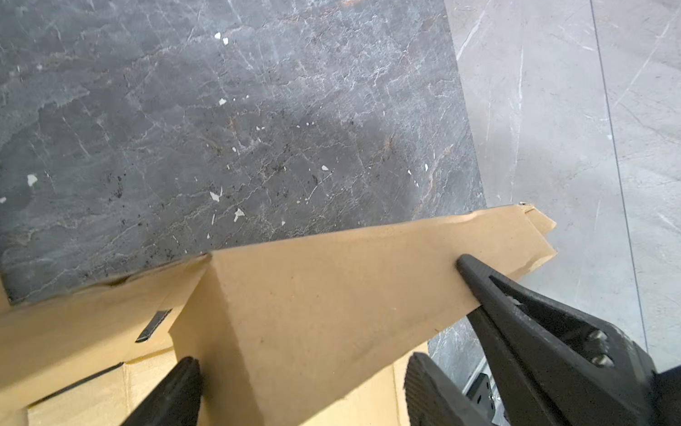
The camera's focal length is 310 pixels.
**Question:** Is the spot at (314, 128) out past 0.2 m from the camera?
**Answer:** yes

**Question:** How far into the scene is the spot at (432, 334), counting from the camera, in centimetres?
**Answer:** Depth: 12.6 cm.

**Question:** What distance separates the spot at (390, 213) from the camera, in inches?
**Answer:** It's 15.8 in away.

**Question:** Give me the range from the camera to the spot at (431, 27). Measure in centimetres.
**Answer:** Maybe 51.4 cm.

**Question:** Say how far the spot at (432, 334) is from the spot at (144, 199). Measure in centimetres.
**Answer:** About 19.6 cm, straight-line.

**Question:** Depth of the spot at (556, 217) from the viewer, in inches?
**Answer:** That's 24.1 in.

